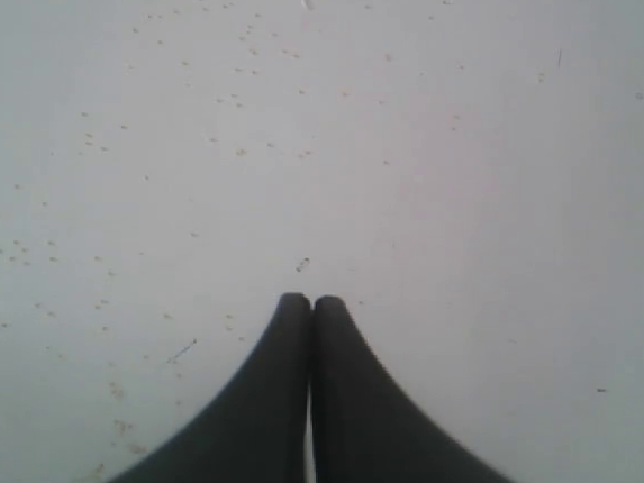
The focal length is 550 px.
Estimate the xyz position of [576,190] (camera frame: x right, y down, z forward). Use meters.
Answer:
(0.124, -0.025, 0.272)

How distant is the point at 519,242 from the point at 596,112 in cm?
8.0

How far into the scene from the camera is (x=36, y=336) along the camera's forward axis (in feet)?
0.800

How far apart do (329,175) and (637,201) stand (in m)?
0.150

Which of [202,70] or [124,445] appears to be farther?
[202,70]

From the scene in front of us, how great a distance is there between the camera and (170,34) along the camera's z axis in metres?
0.272

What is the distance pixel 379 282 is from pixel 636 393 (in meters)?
0.125

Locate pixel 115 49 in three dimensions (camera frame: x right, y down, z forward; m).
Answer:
(-0.101, -0.094, 0.269)

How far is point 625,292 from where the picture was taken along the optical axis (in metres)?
0.264

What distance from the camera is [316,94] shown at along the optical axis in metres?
0.272

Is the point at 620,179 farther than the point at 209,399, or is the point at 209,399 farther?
the point at 620,179

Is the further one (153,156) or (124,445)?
(153,156)

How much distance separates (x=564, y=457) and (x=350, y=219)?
14.0 centimetres

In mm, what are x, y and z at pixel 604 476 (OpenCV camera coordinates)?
(123, 102, 249)

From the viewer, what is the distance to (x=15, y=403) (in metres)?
0.239

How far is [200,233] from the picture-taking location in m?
0.256

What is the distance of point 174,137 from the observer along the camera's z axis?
0.864 feet

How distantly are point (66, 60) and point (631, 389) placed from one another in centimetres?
30.5

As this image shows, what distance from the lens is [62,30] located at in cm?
26.9

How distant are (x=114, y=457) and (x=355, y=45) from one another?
220 millimetres

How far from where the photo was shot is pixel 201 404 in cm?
24.3
